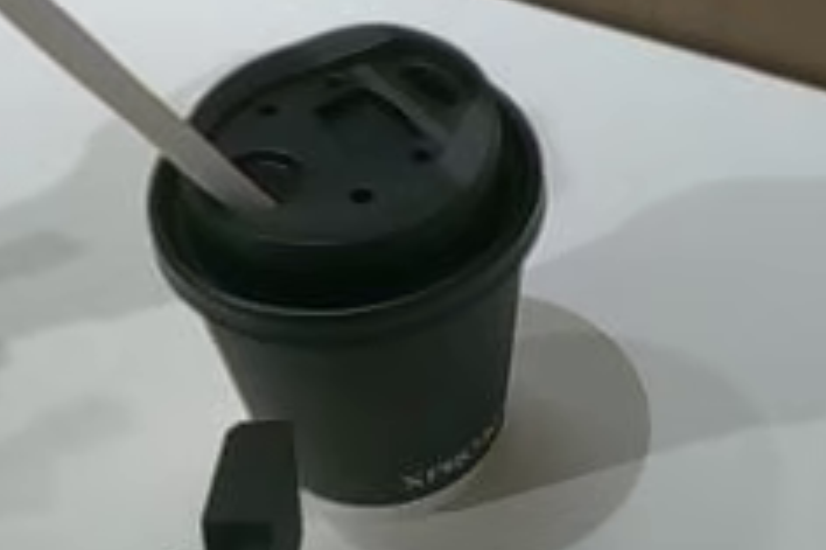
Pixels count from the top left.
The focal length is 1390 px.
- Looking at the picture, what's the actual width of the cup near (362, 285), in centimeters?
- 8.0 cm
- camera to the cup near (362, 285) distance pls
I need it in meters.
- 0.282 m
